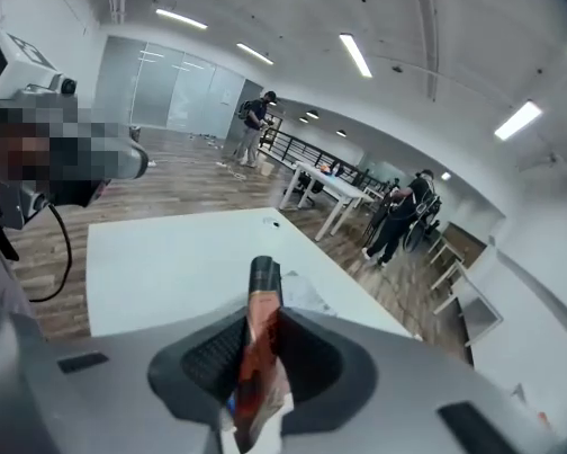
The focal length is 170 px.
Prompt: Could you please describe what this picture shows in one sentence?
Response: A gripper holds a reddish-brown item with a dark end near a white table, in a bright room with a wood-look floor where two people stand in the background.

Prompt: Work out how far the point seen at (259, 366) is from the camera's viewpoint.
Response: Roughly 0.08 meters.

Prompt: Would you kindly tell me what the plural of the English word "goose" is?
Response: Geese

Prompt: Work out how far the point seen at (259, 366) is from the spot at pixel (325, 229).
Response: Roughly 2.11 meters.

Prompt: which one is more distant the spot at pixel (275, 147) or the spot at pixel (325, 229)
Response: The spot at pixel (275, 147).

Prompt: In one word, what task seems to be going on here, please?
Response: Grasping

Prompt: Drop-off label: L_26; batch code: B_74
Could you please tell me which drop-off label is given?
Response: The drop-off label is L_26.

Prompt: How long would a straight line from the spot at pixel (242, 73) to the spot at pixel (122, 306) be?
Response: Roughly 6.33 meters.

